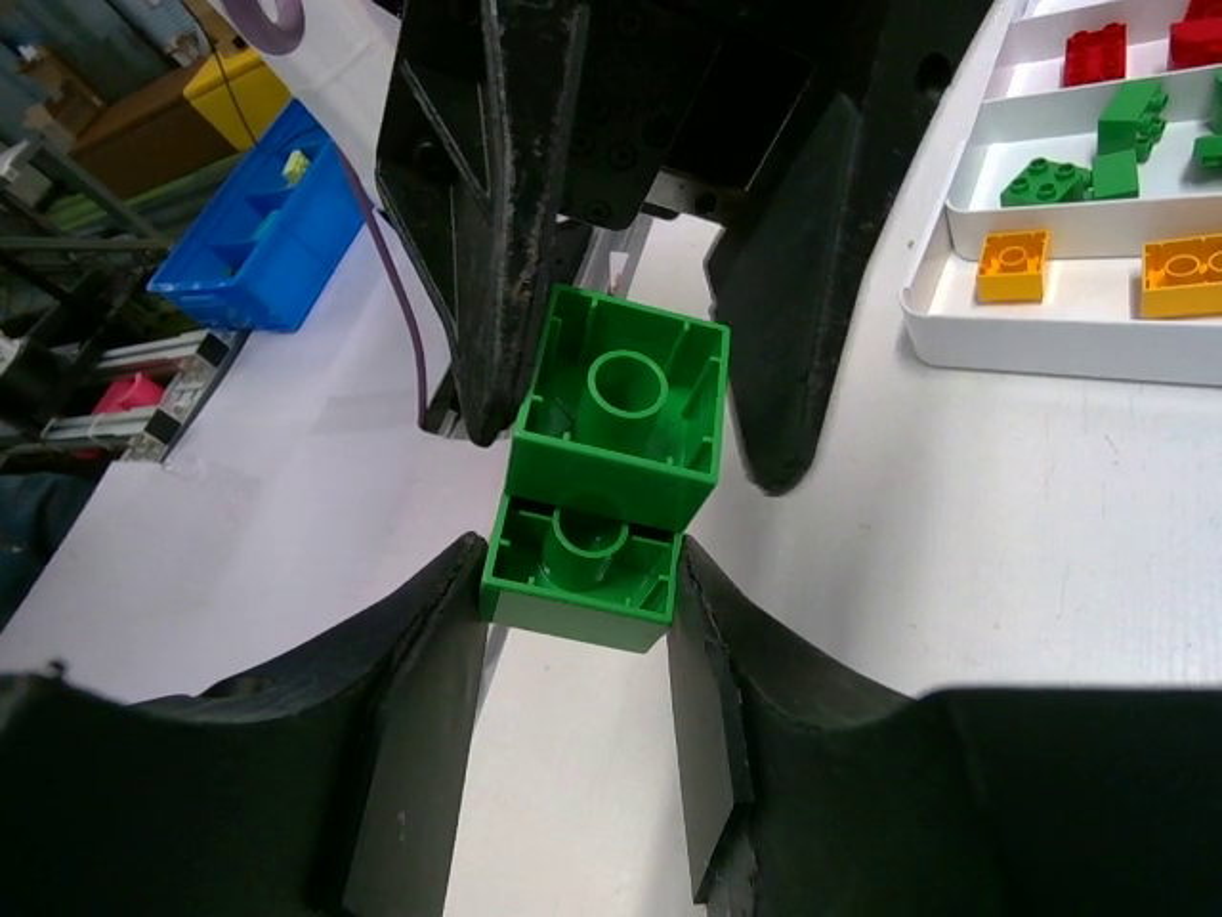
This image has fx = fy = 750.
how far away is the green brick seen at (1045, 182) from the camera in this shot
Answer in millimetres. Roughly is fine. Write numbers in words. Four hundred nine millimetres.
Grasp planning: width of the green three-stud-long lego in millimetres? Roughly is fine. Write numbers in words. Thirty-one millimetres.
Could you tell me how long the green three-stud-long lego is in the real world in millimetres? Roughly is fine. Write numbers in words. Sixty-one millimetres.
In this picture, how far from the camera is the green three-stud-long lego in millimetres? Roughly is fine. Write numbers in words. One hundred twenty-one millimetres.
